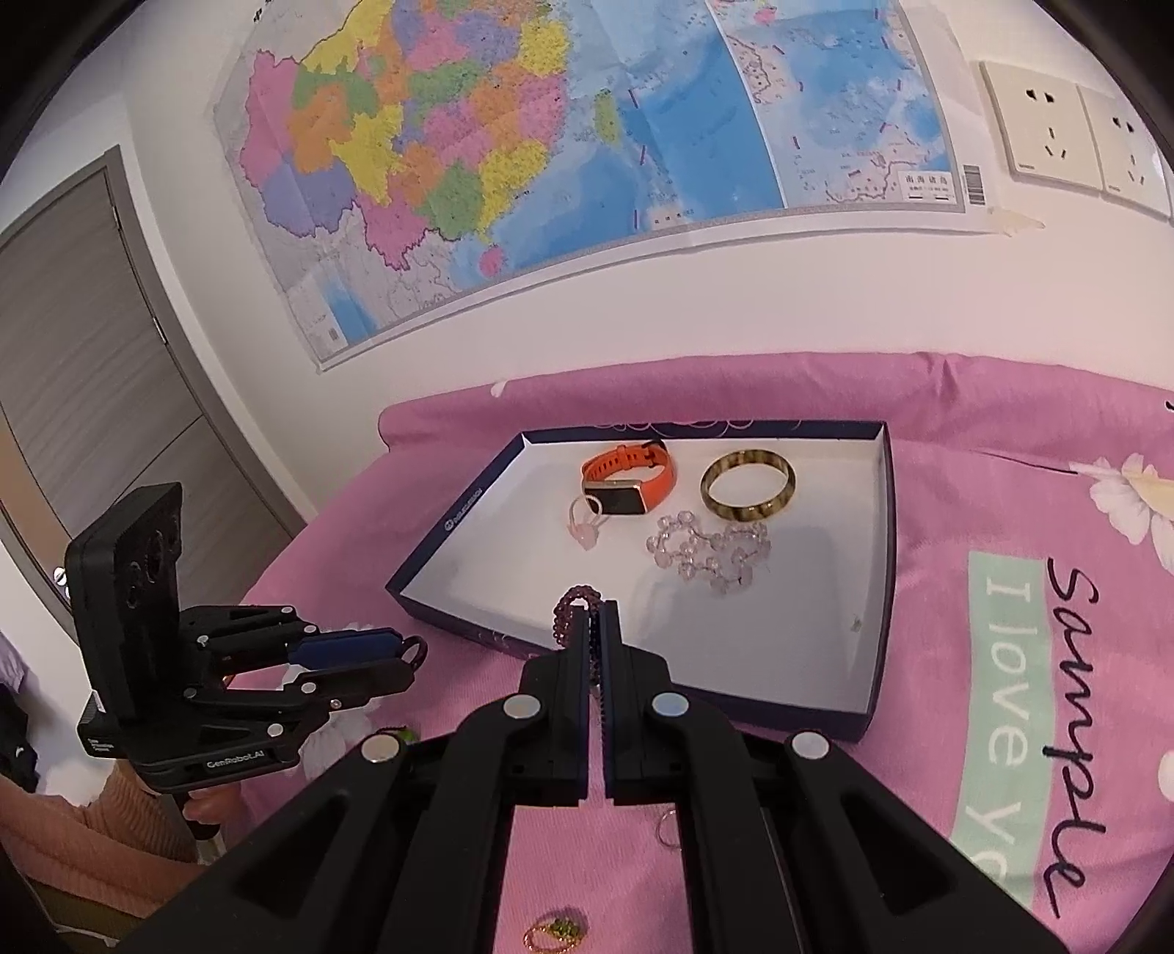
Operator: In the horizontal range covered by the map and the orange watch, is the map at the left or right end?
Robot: left
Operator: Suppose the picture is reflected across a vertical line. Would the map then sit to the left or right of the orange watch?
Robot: right
